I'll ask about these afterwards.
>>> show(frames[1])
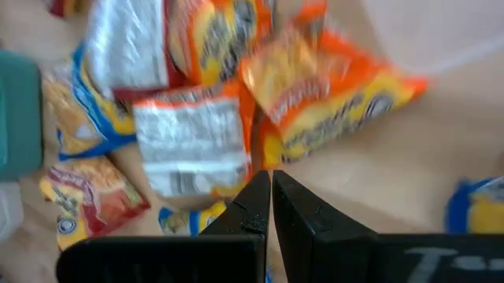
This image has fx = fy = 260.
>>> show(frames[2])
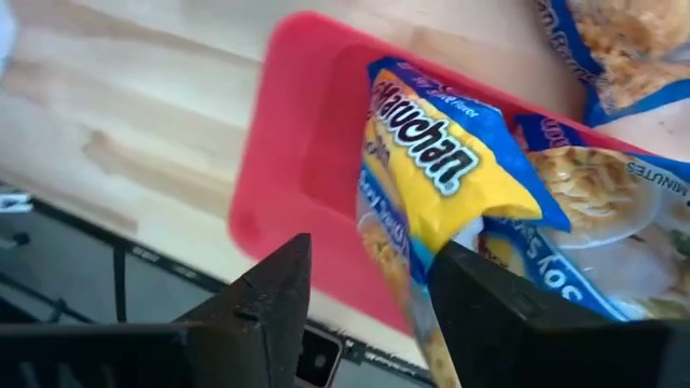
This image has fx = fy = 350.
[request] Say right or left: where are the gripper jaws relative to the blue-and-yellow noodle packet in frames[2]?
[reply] left
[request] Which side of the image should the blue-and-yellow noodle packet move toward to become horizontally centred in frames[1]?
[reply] right
